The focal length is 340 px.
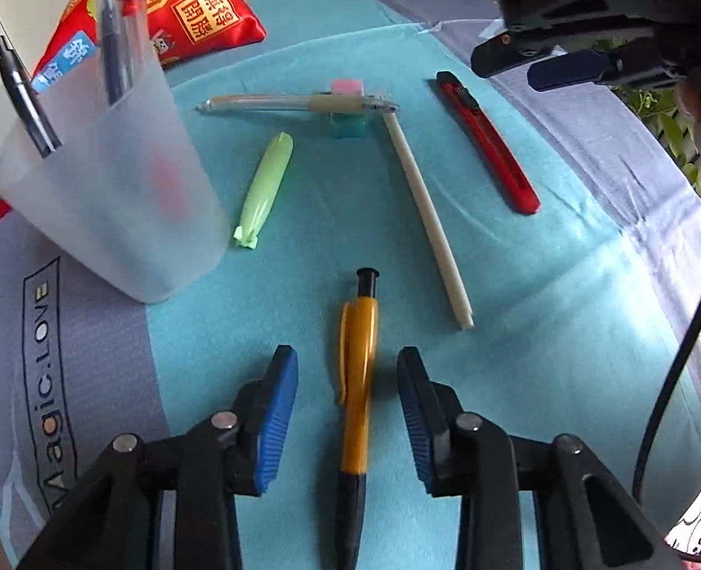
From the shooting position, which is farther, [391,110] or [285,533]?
[391,110]

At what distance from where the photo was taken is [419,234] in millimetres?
155

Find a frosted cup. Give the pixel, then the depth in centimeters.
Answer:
(124, 195), 8.8 centimeters

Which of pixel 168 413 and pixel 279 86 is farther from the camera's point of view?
pixel 279 86

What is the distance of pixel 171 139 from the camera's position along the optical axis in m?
0.093

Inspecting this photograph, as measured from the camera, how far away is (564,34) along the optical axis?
3.26 inches

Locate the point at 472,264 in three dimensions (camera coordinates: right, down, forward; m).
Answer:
(0.055, -0.009, 0.148)

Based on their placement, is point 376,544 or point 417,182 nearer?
point 376,544

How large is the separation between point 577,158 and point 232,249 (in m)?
0.214

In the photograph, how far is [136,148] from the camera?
0.080 metres

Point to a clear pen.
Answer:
(296, 103)

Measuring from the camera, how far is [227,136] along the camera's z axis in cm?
18.5

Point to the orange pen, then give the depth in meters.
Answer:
(356,408), 0.120 meters

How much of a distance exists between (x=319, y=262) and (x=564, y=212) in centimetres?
13.5

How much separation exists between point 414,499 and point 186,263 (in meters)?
0.133

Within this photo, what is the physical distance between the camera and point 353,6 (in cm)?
26.0

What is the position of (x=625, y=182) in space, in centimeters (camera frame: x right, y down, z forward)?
(18.7, -6.7, 16.8)

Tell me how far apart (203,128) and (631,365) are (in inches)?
11.09

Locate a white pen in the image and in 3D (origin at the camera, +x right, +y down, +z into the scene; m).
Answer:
[430, 217], at (0.037, -0.031, 0.152)

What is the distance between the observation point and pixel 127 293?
0.425 ft

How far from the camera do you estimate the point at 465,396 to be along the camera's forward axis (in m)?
0.125

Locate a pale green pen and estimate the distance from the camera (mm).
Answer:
[266, 184], 158 mm
